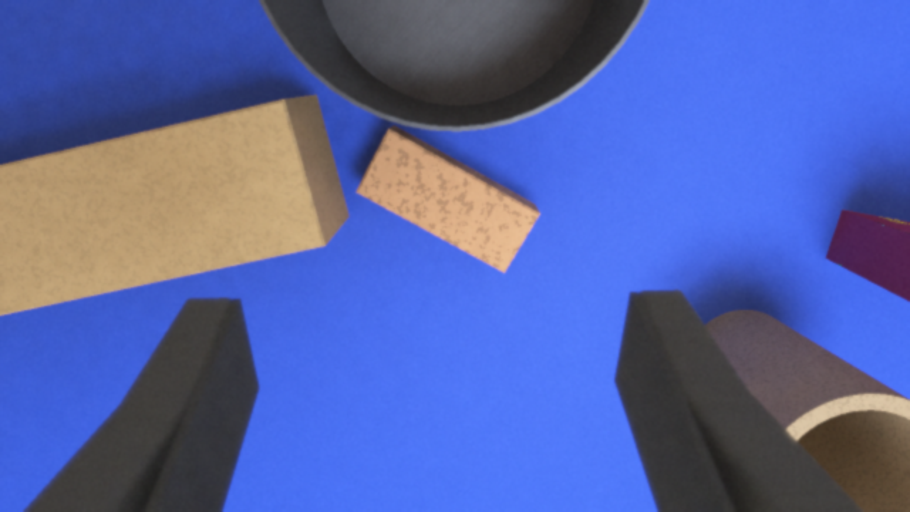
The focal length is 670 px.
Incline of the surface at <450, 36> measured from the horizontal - 0°
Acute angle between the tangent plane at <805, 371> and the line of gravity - 4°
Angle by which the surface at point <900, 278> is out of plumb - 0°
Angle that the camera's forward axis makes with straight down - 15°
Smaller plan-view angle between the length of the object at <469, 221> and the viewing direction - 64°
